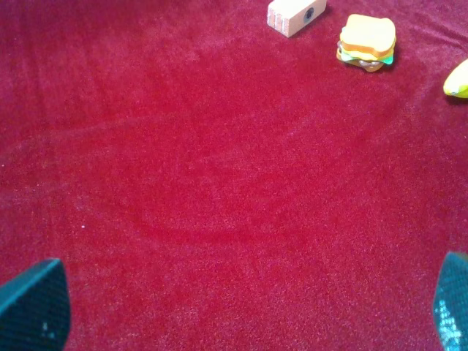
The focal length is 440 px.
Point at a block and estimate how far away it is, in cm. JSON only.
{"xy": [295, 15], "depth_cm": 49.1}
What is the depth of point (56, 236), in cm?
39.0
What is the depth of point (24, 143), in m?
0.440
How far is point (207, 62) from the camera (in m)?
0.491
